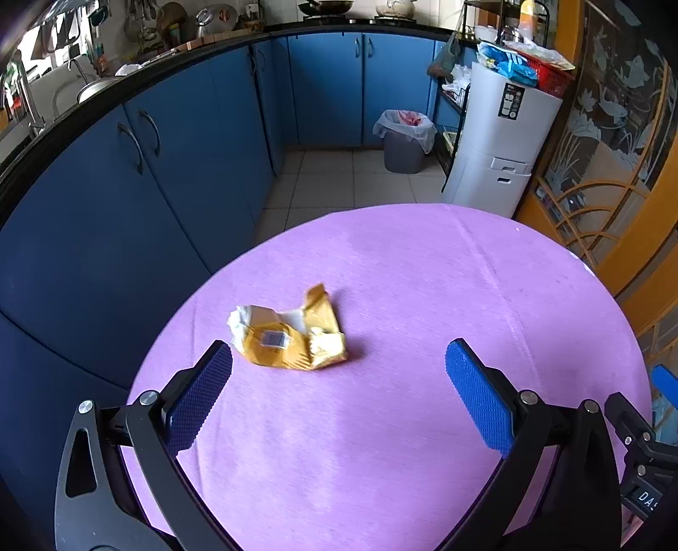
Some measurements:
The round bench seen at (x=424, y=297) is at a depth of 198 mm.
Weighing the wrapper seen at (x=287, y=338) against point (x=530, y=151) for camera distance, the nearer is the wrapper seen at (x=287, y=338).
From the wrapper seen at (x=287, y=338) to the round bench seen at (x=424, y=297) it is 109 mm.
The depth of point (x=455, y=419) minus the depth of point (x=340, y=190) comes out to -1103 mm.
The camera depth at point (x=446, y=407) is 148 mm.
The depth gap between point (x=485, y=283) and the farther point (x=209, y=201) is 435 mm.
